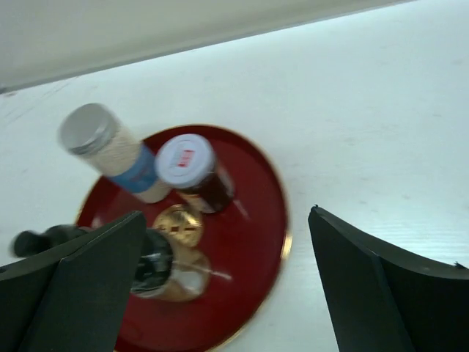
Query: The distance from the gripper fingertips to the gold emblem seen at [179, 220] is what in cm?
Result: about 24.7 centimetres
